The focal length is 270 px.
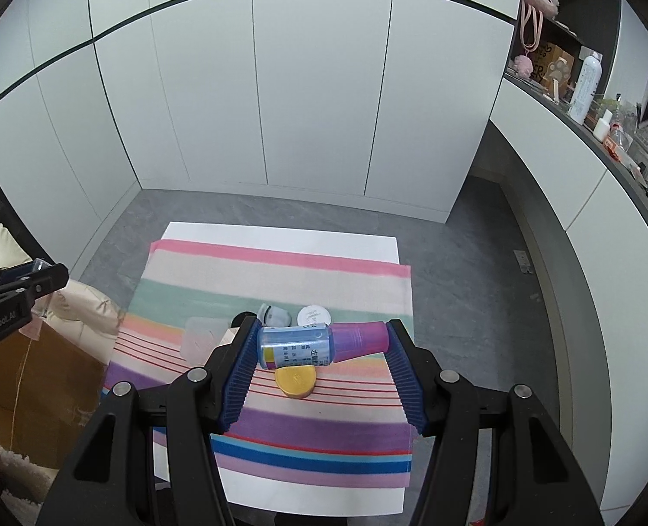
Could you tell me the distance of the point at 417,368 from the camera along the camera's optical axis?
79 mm

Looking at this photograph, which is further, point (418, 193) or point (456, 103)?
point (418, 193)

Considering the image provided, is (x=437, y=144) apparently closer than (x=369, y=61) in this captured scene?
No

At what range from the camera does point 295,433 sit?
0.34 m

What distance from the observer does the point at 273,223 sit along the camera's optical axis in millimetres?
1213

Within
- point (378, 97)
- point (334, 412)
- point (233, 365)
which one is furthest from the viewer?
point (378, 97)

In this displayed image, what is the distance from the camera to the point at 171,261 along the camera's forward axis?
1.680ft

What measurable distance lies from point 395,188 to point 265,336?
1159mm

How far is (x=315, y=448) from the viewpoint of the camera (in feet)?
1.07

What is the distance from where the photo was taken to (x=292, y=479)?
29.6cm

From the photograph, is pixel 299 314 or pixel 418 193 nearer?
pixel 299 314

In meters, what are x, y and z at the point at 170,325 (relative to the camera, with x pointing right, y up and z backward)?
(-0.285, -0.118, -0.428)

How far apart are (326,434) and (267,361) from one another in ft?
1.07

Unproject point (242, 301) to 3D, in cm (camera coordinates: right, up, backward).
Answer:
(-15.0, -7.0, -47.1)

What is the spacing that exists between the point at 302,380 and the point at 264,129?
3.290 ft

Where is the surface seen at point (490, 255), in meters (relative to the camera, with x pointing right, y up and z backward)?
(0.832, 0.032, -1.150)

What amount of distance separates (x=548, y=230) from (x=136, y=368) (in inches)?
67.18

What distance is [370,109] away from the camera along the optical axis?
2.847 ft

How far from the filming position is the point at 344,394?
0.38 meters

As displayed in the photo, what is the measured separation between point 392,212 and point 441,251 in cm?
31.2

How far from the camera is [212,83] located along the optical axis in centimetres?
82.8

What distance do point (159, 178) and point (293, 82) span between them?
978 mm

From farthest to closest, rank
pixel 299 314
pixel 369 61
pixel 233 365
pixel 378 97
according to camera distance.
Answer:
1. pixel 378 97
2. pixel 369 61
3. pixel 299 314
4. pixel 233 365
